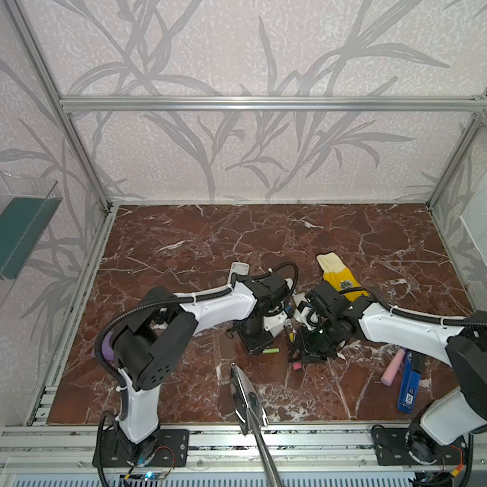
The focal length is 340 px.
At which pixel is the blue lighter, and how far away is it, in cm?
(409, 382), 80.8 cm
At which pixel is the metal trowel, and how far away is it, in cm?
(250, 412), 80.8 cm
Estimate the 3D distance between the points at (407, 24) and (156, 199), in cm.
94.4
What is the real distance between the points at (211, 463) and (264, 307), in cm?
37.6
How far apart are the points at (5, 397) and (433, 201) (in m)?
1.412
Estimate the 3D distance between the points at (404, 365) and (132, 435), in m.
0.656
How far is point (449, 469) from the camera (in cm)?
73.2
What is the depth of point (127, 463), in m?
0.734
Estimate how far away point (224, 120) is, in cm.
104.0
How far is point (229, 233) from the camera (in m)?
1.168
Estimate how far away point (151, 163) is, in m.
1.164
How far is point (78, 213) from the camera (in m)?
1.125
